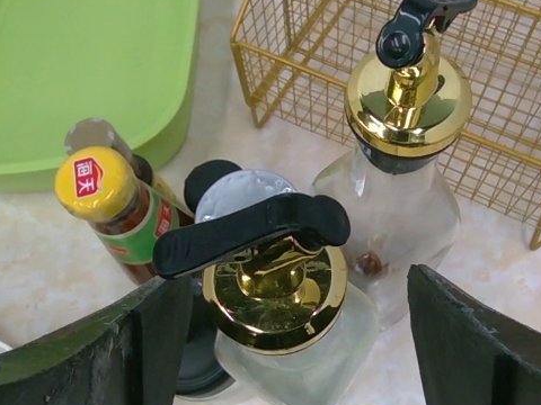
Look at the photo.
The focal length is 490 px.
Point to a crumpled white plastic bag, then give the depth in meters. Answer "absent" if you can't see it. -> absent
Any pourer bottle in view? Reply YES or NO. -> YES.
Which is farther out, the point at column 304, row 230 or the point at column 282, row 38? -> The point at column 282, row 38.
